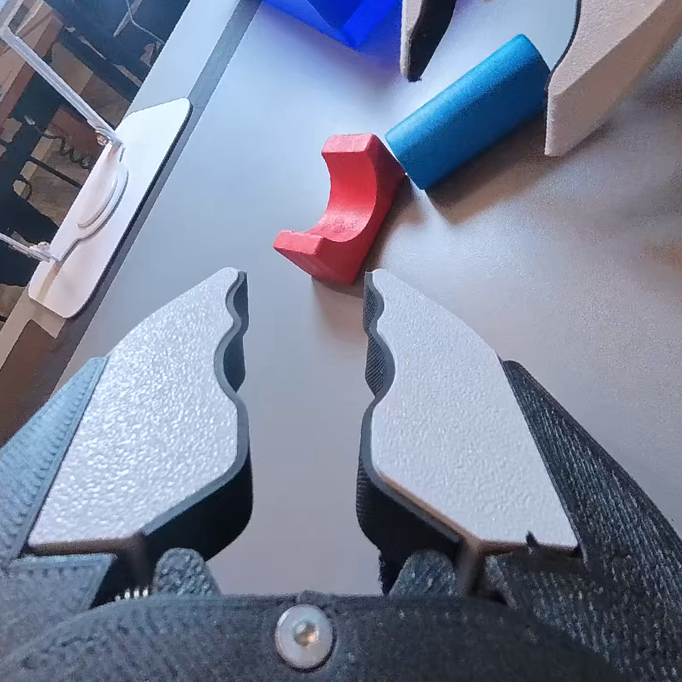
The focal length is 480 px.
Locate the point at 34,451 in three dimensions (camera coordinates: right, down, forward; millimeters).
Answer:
(-48, 17, 72)

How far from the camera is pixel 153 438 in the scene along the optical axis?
0.076m

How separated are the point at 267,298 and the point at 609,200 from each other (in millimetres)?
158

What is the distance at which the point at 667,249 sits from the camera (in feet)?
0.497

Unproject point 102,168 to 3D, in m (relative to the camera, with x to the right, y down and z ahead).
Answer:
(-0.253, -0.182, 0.471)

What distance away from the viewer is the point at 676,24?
11.6 centimetres

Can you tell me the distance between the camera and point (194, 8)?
518 millimetres

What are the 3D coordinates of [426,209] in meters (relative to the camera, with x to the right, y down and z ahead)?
(0.036, -0.059, 0.211)

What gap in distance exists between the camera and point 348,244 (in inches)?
8.20

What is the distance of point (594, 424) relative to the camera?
0.147 m

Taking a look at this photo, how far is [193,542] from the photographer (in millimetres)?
70

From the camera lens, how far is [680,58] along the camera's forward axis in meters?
0.169

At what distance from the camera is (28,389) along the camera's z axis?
389 mm
